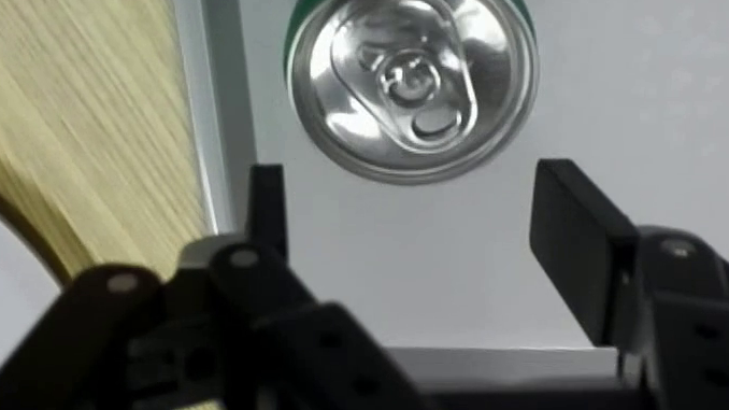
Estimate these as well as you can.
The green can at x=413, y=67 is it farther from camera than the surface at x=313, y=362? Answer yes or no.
yes

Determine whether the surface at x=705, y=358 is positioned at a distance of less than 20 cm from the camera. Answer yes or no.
yes

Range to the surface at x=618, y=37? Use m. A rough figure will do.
Around 0.27 m.

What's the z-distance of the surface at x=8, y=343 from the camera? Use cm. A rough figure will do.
35 cm.

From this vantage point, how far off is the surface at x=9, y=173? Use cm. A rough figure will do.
31 cm from the camera.

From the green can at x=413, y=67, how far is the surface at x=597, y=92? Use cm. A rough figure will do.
I'd say 14 cm.

